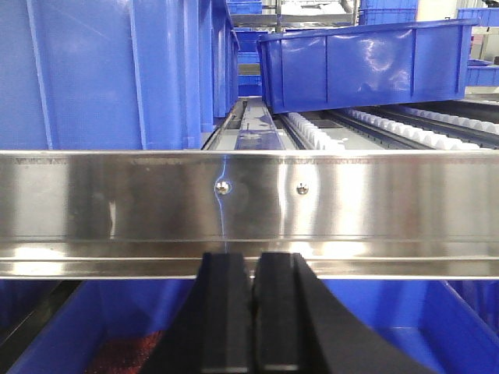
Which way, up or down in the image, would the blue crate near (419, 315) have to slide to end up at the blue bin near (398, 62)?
Up
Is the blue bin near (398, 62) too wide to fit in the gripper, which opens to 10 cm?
Yes
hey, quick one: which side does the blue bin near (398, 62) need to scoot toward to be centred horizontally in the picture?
Left
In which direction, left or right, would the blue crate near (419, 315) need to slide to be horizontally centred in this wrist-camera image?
Left
